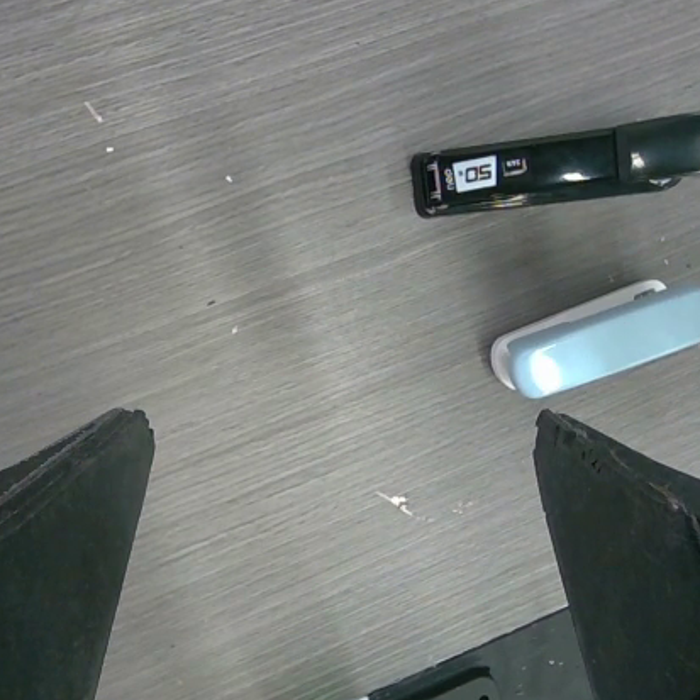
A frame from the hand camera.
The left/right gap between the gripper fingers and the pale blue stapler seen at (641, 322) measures 14.1 cm to the right.
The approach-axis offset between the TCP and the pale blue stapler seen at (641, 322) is 12.5 cm.
